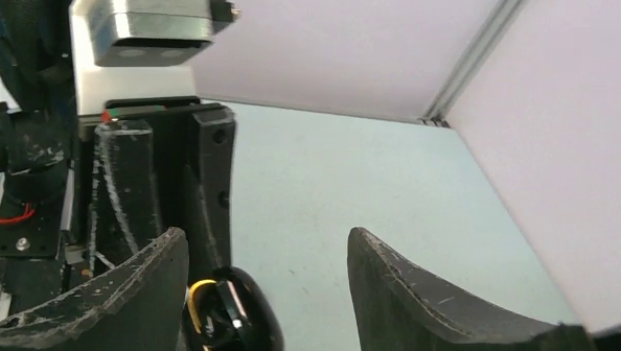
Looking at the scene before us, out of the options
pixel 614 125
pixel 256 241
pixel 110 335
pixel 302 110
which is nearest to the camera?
pixel 110 335

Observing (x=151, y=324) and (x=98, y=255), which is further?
(x=98, y=255)

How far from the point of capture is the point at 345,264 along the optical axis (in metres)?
0.64

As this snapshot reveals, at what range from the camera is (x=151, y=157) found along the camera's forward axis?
19.7 cm

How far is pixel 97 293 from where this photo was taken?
0.287 ft

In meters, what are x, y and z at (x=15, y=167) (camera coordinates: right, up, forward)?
(-0.308, 0.008, 0.440)

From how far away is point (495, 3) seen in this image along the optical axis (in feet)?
2.90

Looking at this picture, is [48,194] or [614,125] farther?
[614,125]

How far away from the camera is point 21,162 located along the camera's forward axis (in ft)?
1.43

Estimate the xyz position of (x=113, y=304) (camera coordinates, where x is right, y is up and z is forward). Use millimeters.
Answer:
(-37, -24, 81)

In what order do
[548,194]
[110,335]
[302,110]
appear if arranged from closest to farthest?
[110,335] → [548,194] → [302,110]

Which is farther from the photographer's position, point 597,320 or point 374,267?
point 597,320

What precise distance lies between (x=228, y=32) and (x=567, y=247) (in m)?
0.67

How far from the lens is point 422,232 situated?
2.429ft

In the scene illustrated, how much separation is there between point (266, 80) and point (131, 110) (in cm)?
69.8

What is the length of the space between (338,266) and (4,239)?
1.374 feet

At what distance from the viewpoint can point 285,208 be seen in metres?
0.67

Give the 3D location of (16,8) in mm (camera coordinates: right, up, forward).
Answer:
(-168, 96, 242)

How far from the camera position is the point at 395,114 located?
1038 mm

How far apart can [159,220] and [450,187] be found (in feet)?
2.35

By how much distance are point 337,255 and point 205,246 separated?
17.32 inches

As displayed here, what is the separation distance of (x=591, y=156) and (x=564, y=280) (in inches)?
7.94

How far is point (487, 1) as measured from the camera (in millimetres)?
878
